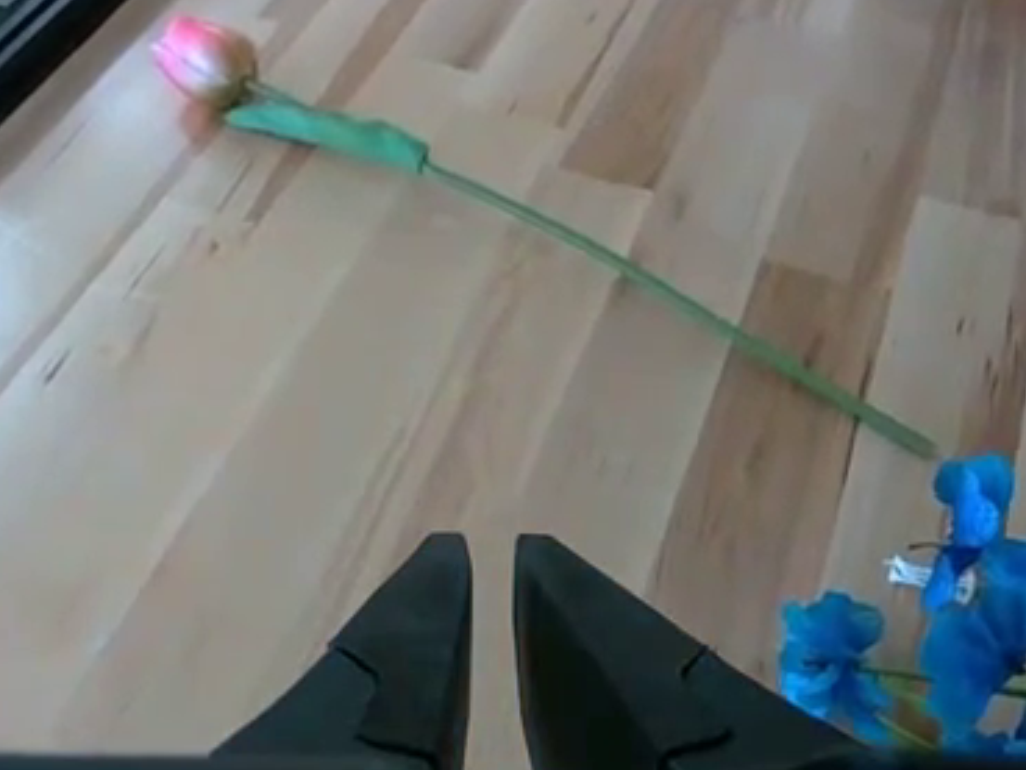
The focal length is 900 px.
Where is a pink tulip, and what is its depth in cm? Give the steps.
Location: (207, 56)
Edges: (164, 33), (246, 85)
Size in pixels = sqrt((246 - 164)^2 + (85 - 33)^2) = 97 px
Actual size: about 4.0 cm
Distance = focal length * actual size / size in pixels = 900 * 4.0 / 97 = 37.1 cm
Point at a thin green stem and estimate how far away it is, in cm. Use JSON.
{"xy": [635, 273], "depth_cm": 31.5}
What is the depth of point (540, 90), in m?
0.37
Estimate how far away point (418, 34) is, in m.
0.40
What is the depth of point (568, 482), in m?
0.28
